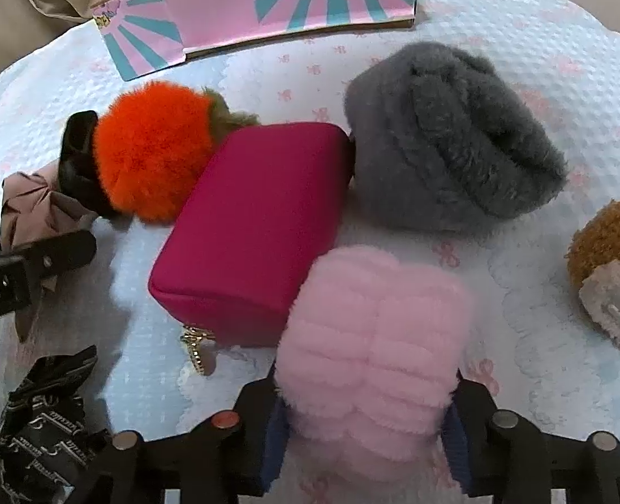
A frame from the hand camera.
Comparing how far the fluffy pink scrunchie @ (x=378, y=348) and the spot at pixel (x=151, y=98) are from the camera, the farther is the spot at pixel (x=151, y=98).
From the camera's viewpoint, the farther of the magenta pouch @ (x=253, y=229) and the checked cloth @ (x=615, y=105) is the checked cloth.
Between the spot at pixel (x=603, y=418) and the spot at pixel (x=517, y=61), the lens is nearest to the spot at pixel (x=603, y=418).
